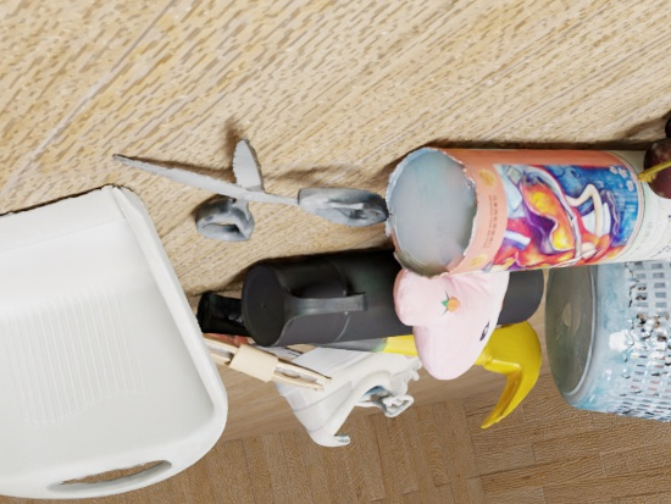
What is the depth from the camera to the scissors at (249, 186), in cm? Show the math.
Opposite edges: (116, 156), (386, 219)
Real size across the line of sight ≈ 13.8 cm
Size in the image = √((386 − 116)² + (219 − 156)²) = 277 px
Focal length ≈ 1120 px
Distance from the camera = focal length × real size / size in the image = 1120 × 13.8 / 277 = 55.8 cm
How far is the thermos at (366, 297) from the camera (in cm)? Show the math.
Opposite edges: (241, 308), (543, 276)
Real size across the line of sight ≈ 22.6 cm
Size in the image = √((543 − 241)² + (308 − 276)²) = 304 px
Distance from the camera = focal length × real size / size in the image = 1120 × 22.6 / 304 = 83.3 cm
